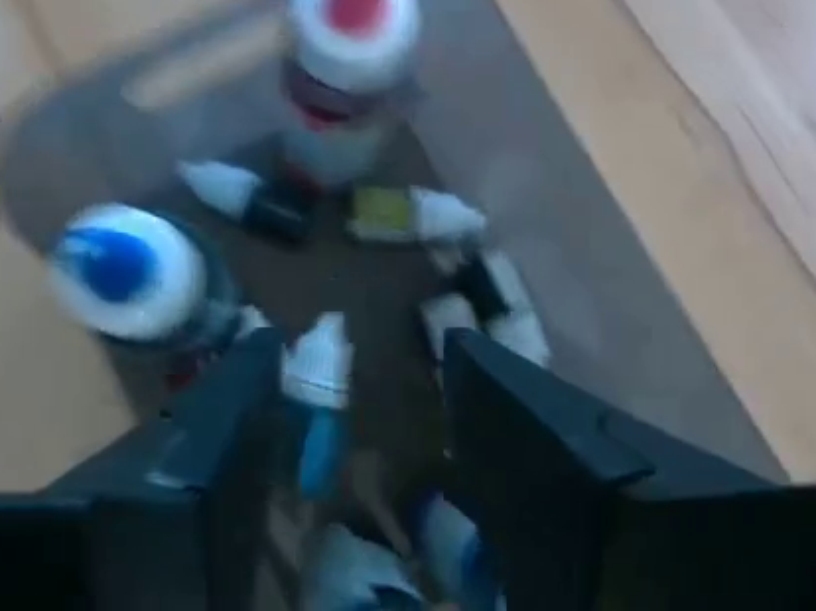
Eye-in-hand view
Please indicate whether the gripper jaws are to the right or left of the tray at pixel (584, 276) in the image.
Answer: left
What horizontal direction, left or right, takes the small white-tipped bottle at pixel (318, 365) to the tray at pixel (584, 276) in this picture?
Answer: right
